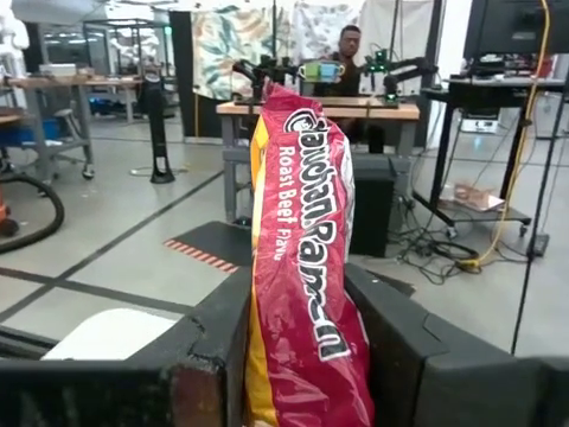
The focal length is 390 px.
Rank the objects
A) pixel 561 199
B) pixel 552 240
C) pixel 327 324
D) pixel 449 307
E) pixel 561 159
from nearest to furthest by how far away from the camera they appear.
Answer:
1. pixel 327 324
2. pixel 449 307
3. pixel 552 240
4. pixel 561 199
5. pixel 561 159

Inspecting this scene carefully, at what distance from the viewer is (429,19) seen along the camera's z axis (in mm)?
4401

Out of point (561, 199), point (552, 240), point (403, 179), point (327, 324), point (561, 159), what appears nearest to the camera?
point (327, 324)

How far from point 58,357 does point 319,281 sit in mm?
216

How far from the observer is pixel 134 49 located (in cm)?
488.1

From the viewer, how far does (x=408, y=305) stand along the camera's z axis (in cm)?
8.1

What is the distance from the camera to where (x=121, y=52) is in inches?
191.45

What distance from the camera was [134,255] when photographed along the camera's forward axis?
88.27 inches

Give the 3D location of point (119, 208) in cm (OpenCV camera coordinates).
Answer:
(-131.1, -4.2, 293.3)

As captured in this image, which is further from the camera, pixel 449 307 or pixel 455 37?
pixel 455 37

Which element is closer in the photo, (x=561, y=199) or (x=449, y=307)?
(x=449, y=307)

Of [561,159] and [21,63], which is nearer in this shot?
[21,63]

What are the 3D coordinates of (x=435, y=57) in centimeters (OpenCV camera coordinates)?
(170.8, -177.4, 450.0)

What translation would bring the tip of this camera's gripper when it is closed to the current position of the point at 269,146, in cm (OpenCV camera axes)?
(-0.6, -4.0, 1.2)

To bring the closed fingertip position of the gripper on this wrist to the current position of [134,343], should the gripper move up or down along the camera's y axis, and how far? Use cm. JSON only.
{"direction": "down", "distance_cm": 7.3}

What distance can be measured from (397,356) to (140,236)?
2610 millimetres

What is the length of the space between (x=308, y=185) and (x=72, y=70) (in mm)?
3889

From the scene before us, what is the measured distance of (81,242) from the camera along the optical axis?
238.1 centimetres

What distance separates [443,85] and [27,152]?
369.2 cm

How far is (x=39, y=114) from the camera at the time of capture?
297.4cm

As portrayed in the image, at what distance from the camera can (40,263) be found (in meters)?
2.113

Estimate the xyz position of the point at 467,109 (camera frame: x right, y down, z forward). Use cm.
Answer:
(119.2, -67.9, 260.5)

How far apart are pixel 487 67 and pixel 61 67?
3.279m

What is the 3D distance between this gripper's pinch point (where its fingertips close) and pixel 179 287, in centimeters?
195.6

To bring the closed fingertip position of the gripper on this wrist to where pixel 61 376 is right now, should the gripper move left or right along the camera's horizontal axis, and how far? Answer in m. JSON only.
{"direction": "left", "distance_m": 0.022}

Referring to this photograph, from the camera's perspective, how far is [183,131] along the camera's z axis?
16.462 feet

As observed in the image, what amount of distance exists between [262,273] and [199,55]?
501.6 cm
